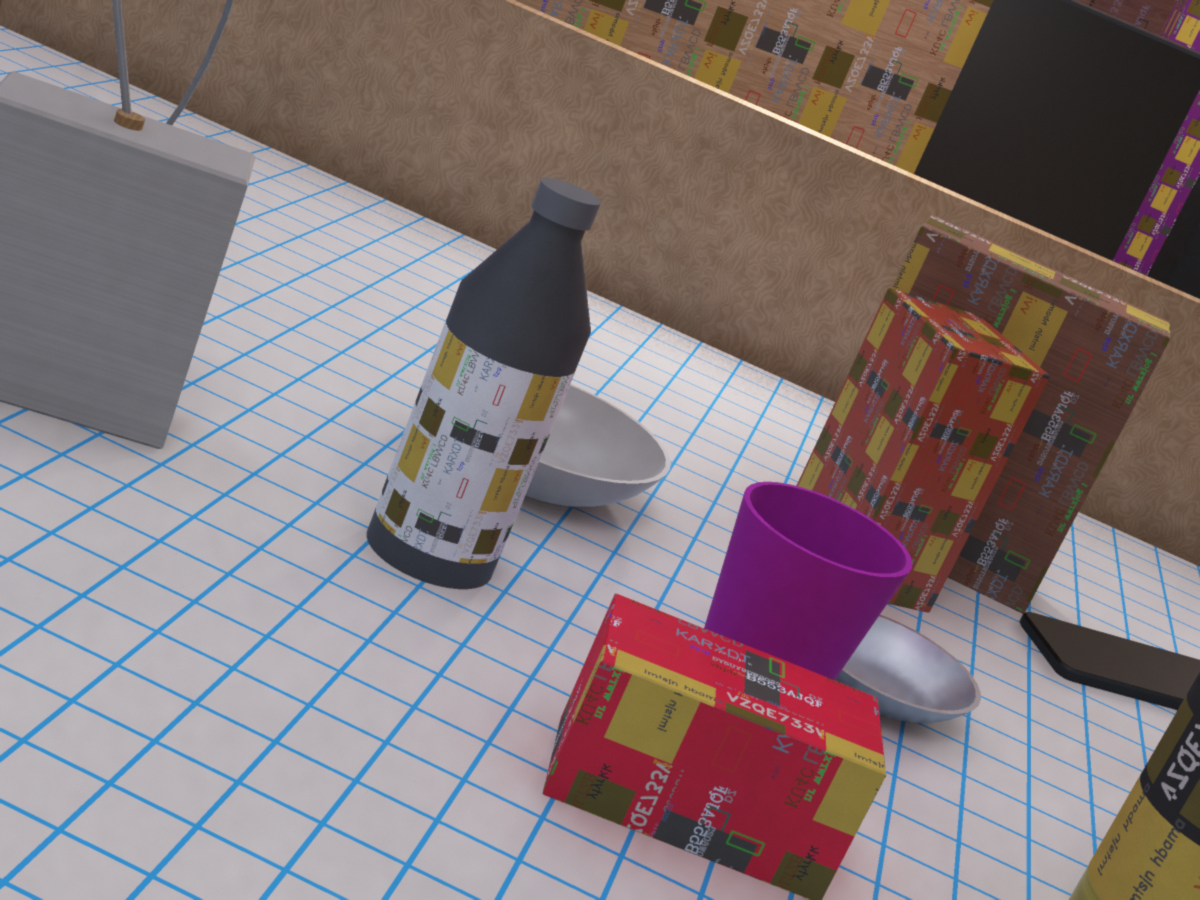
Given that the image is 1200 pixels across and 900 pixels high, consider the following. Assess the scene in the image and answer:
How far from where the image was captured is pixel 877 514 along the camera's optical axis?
1044 millimetres

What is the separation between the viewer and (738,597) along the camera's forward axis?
0.845 metres

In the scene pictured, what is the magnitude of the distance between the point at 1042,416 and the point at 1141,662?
0.168 m

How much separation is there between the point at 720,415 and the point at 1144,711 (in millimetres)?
365

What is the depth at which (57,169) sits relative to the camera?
83.1 cm

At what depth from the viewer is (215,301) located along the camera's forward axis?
3.635 feet

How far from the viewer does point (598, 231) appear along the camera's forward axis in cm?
145.8

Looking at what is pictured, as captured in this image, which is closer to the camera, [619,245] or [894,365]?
[894,365]

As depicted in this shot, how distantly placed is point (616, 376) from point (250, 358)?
313 millimetres

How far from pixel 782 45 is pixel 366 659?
2944mm

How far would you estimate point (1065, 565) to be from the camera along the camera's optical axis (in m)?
1.271

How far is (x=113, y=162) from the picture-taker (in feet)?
2.732

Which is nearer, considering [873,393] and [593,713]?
[593,713]

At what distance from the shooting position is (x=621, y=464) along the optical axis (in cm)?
107.1

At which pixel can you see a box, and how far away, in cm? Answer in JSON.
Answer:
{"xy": [924, 431], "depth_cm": 102.6}

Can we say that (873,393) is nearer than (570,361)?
No

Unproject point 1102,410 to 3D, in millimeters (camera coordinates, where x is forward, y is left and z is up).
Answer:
(1103, -308, 24)

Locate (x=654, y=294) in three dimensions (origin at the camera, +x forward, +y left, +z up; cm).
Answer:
(146.2, -4.4, 12.6)
